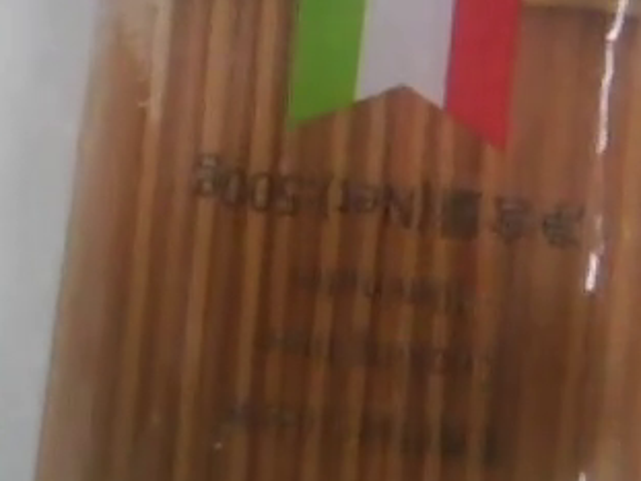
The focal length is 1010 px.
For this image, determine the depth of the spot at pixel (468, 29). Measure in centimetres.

approx. 13.3 centimetres

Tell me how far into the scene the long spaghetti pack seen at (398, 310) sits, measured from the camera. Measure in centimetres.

approx. 13.3 centimetres

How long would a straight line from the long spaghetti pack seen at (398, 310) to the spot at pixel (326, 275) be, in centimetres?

approx. 1.0 centimetres

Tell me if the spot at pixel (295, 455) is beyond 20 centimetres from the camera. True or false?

false

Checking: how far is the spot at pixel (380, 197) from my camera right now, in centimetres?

approx. 13.3 centimetres

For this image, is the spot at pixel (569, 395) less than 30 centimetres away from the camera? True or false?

true

